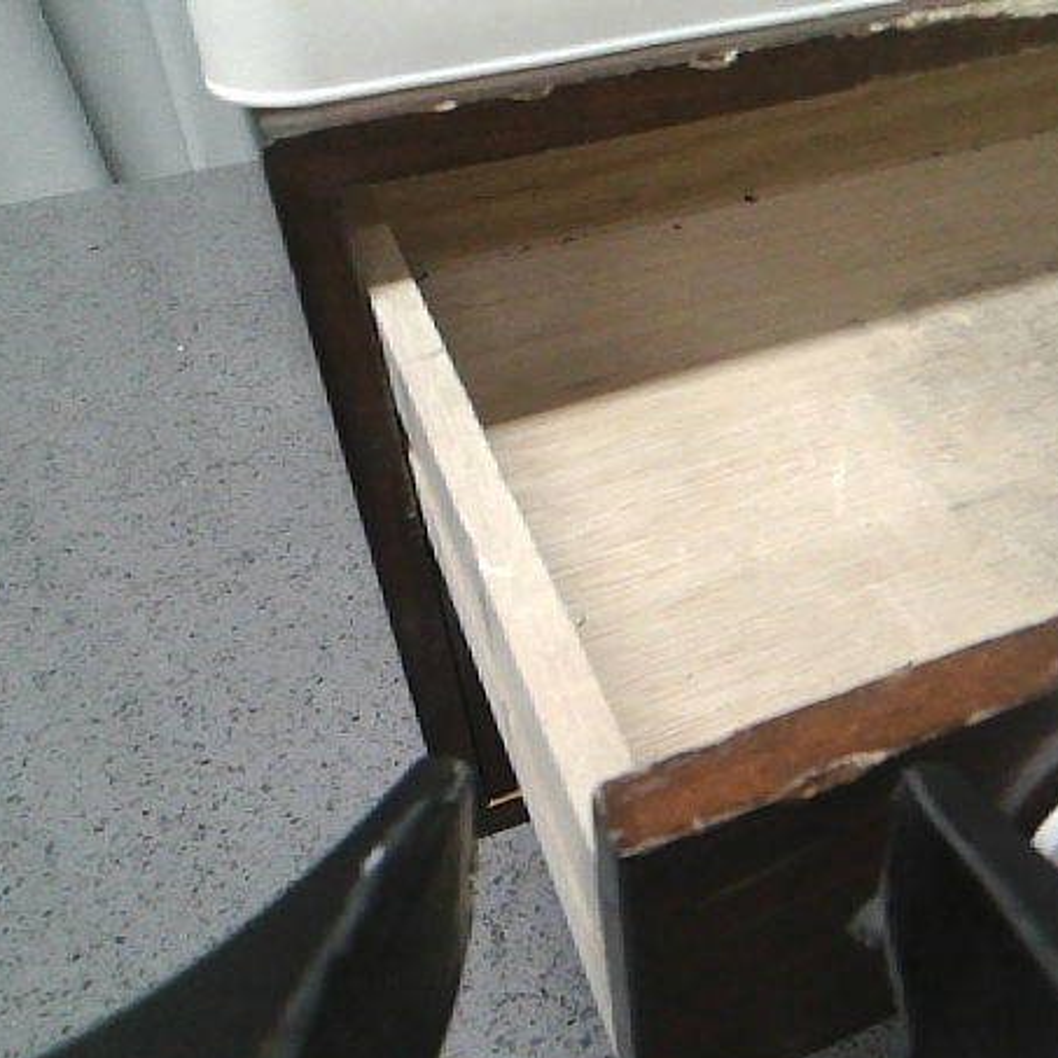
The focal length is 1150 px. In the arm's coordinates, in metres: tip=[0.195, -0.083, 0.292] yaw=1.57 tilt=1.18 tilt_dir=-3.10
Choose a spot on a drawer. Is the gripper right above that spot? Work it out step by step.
Drawer: pixel (851, 419)
Spot straight below the gripper: (679, 841)
Offset right in the image ≈ 0.036 m
Offset up in the image ≈ 0.151 m
Image right, in the arm's axes = (cos(yaw), sin(yaw)) = (cos(1.57), sin(1.57)) = (0.001, 1.000)
Image up, in the arm's axes = (-sin(yaw), cos(yaw)) = (-1.000, 0.001)
Move = offset right × image right + offset up × image up = 0.036 × (0.001, 1.000) + 0.151 × (-1.000, 0.001) = (-0.151, 0.036) m
Goal = tip + move = (0.195, -0.083) + (-0.151, 0.036) = (0.044, -0.047) m
Distance to move = √((-0.151)² + 0.036²) = 0.155 m
Lined up (within 0.02 m)? 0.155 ≥ 0.02, so no
